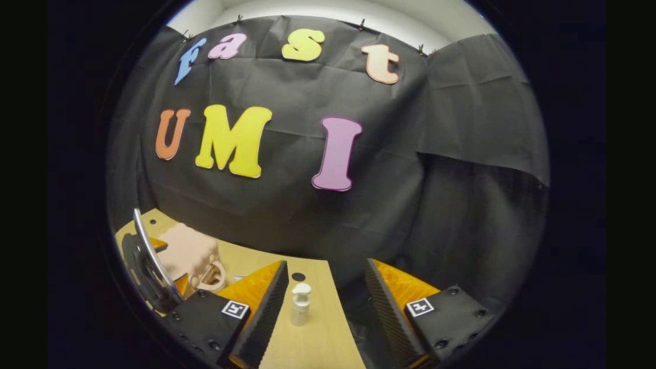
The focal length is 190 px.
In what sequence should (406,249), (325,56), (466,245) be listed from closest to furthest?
(466,245) → (325,56) → (406,249)

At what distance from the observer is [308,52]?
2.312ft

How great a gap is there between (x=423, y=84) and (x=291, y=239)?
1123mm

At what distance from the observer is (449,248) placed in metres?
0.647

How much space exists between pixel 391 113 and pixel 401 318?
0.871 meters

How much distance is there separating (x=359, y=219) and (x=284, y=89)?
72.6cm

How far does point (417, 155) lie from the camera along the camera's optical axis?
85.1 cm

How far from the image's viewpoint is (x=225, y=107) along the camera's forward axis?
0.703 meters

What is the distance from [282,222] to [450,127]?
890 mm

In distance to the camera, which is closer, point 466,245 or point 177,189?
point 466,245

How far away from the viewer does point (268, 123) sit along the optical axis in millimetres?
720

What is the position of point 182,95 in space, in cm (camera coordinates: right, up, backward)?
(-74.9, 54.9, -67.2)

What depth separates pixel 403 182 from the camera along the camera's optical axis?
0.848 m

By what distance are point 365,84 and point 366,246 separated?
845mm

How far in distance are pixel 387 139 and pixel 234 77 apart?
2.609 feet

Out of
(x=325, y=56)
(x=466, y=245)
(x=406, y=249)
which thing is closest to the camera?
(x=466, y=245)

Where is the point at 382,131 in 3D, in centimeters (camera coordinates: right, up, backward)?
(24.0, 26.6, -78.4)

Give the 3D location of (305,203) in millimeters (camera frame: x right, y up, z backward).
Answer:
(-91, -89, -775)

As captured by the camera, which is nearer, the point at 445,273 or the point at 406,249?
the point at 445,273

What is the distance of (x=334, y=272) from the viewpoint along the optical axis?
840 millimetres

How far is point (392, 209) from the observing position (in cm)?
83.7

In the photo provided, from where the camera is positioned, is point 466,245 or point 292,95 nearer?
point 466,245

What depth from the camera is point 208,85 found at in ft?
2.217
